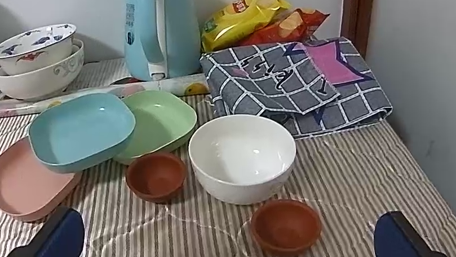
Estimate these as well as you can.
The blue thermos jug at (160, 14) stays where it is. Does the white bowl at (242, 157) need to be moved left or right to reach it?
left

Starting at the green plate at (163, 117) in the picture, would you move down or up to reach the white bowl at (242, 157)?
down

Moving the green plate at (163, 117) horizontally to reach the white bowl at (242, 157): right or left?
right

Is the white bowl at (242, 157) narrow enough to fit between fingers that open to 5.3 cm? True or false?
false

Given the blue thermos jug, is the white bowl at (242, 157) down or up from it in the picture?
down

